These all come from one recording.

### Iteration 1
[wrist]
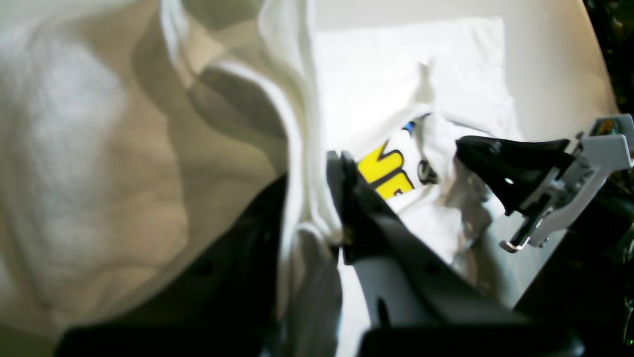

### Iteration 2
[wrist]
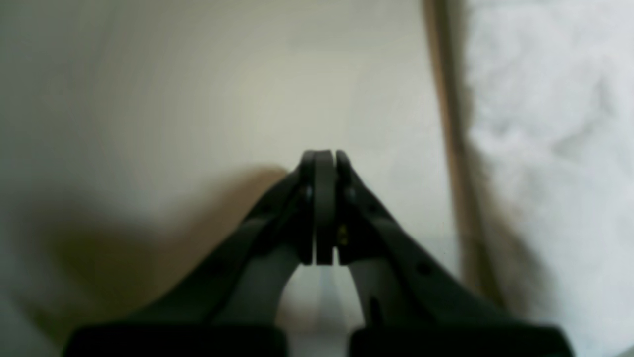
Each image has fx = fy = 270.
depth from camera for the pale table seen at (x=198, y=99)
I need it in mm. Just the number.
161

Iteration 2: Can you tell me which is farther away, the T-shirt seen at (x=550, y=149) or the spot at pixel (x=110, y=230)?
spot at pixel (x=110, y=230)

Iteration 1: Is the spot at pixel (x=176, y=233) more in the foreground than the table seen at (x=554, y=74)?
Yes.

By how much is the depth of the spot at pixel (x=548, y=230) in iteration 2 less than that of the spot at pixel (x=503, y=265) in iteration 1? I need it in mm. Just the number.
190

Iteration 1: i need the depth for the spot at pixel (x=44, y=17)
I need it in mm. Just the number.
126

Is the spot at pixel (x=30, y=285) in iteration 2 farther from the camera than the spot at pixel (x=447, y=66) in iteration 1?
No.

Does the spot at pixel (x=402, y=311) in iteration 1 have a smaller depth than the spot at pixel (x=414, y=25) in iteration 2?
Yes.

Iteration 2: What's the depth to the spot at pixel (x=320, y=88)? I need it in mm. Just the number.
147

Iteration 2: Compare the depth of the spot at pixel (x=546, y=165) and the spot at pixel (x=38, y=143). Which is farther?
spot at pixel (x=38, y=143)

